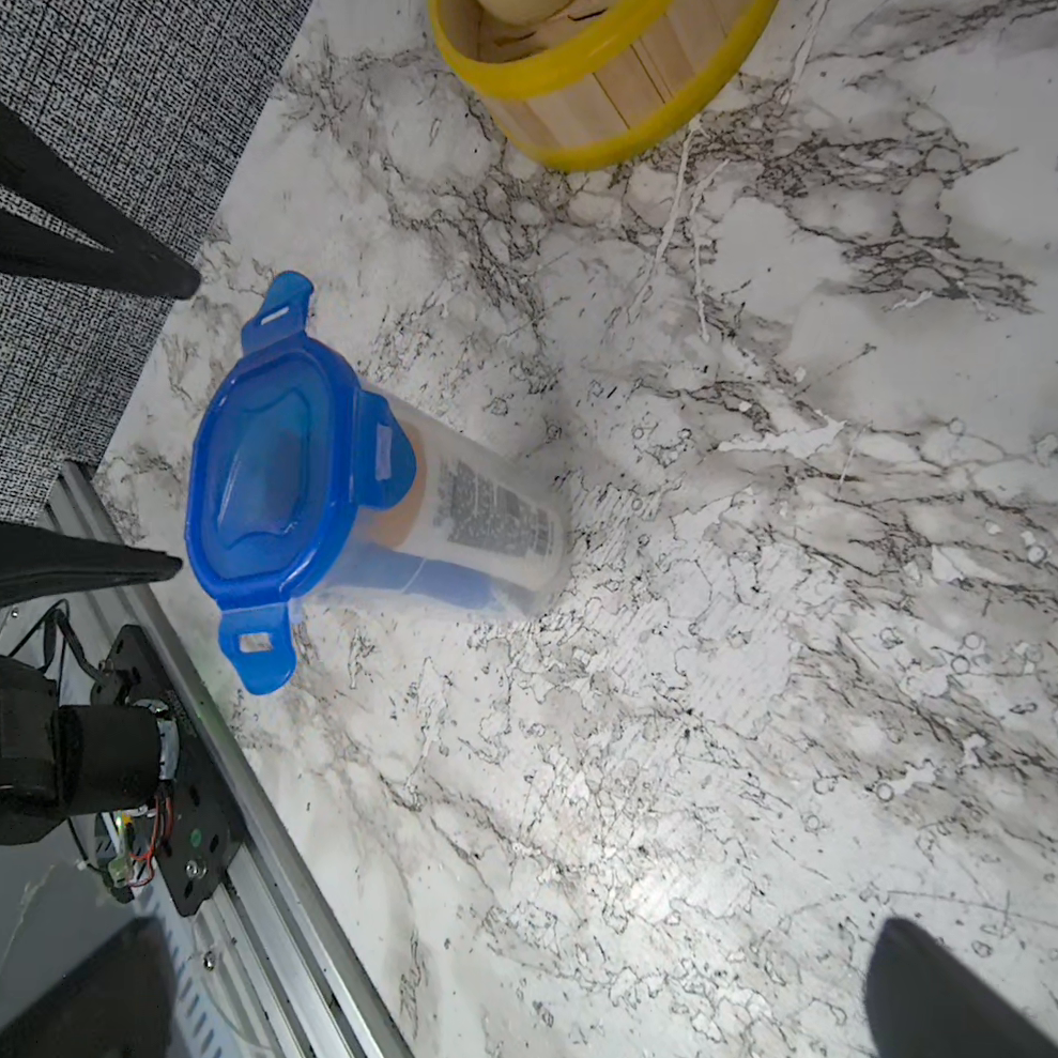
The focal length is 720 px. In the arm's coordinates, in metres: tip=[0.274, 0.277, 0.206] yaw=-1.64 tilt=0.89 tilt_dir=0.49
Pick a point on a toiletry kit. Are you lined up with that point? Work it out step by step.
Toiletry kit: pixel (489, 509)
Going straight down, the gripper lands at: (832, 840)
Offset right in the picture ≈ -0.101 m
Offset up in the picture ≈ 0.113 m
Picture right, in the arm's axes = (cos(yaw), sin(yaw)) = (cos(-1.64), sin(-1.64)) = (-0.069, -0.998)
Picture up, in the arm's axes = (-sin(yaw), cos(yaw)) = (0.998, -0.069)
Move = offset right × picture right + offset up × picture up = -0.101 × (-0.069, -0.998) + 0.113 × (0.998, -0.069) = (0.120, 0.093) m
New position = tip + move = (0.274, 0.277) + (0.120, 0.093) = (0.394, 0.370) m
Length of the move = √(0.120² + 0.093²) = 0.152 m
Lined up (within 0.02 m)? 0.152 ≥ 0.02, so no
